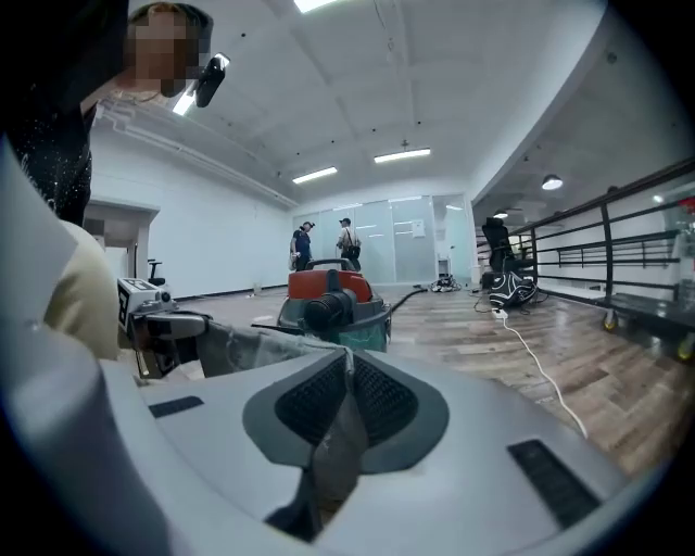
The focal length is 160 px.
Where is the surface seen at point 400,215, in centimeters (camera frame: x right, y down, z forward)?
(141.5, -166.0, 436.8)

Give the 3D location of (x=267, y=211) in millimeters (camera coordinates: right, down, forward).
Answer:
(-2598, -2005, 4698)

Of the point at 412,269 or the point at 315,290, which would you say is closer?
the point at 315,290

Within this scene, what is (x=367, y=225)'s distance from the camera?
185.28 inches

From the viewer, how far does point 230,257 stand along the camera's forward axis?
3599 mm

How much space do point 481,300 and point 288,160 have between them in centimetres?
565.9

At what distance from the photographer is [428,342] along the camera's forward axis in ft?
2.92

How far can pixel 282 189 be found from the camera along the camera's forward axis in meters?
4.90

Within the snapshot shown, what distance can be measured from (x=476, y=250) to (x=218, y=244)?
6463 mm

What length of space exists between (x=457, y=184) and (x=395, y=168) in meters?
1.81

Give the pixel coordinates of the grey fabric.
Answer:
[337, 445]

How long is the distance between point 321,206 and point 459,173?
4.31 meters

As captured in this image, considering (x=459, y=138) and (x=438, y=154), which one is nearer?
(x=459, y=138)

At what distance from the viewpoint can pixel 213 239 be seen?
314.2 cm

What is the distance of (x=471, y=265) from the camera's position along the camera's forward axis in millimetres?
3794

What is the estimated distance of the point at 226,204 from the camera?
3387 mm

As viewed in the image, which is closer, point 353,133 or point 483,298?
point 483,298

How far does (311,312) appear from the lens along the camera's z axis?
0.835ft
